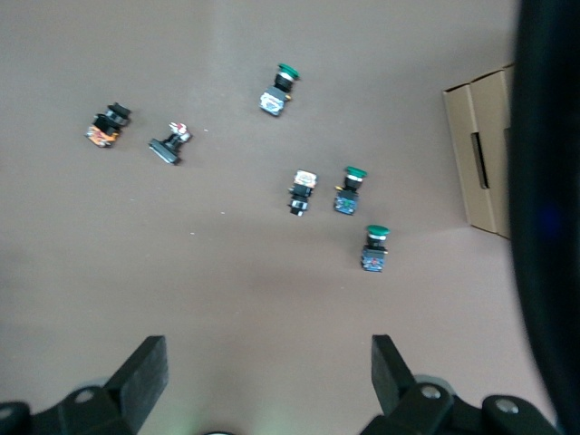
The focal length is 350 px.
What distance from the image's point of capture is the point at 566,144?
0.889 ft

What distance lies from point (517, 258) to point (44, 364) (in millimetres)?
808

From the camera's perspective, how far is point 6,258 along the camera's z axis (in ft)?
2.089

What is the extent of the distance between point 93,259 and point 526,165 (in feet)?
2.191

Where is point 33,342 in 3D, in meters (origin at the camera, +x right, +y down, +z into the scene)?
(-0.496, 0.236, 0.664)

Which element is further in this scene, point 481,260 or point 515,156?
point 481,260

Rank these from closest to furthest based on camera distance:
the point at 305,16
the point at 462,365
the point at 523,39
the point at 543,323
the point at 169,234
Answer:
1. the point at 543,323
2. the point at 523,39
3. the point at 305,16
4. the point at 169,234
5. the point at 462,365

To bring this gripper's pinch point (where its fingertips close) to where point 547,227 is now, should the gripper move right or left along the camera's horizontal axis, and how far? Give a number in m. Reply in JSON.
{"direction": "right", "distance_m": 0.215}

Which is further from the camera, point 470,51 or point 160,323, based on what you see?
point 160,323

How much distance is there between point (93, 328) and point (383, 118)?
0.656 metres

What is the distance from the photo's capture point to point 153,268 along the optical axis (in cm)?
63.9

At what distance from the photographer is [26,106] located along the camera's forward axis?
59.1 centimetres

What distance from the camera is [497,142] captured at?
1.555 ft

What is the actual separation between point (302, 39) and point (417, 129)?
0.244 meters

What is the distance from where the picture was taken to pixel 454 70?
579 millimetres

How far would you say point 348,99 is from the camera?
1.929 ft

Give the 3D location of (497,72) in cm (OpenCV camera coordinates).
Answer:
(25.8, -18.4, 43.7)

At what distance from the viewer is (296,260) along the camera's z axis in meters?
0.635

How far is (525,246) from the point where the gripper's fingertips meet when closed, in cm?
24.2

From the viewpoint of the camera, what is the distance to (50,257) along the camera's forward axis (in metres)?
0.636

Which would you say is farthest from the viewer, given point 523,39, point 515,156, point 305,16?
point 305,16

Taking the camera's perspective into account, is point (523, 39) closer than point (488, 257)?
Yes

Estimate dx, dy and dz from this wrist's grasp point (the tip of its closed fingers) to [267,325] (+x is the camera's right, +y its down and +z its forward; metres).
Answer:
(-0.035, 0.141, 0.493)

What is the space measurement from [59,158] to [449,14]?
27.56 inches

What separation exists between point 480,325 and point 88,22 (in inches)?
34.24

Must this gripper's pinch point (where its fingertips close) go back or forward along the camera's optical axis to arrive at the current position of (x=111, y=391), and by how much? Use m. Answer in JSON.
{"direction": "back", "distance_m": 0.050}

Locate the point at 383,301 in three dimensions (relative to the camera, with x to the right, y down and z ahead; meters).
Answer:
(0.169, 0.152, 0.648)
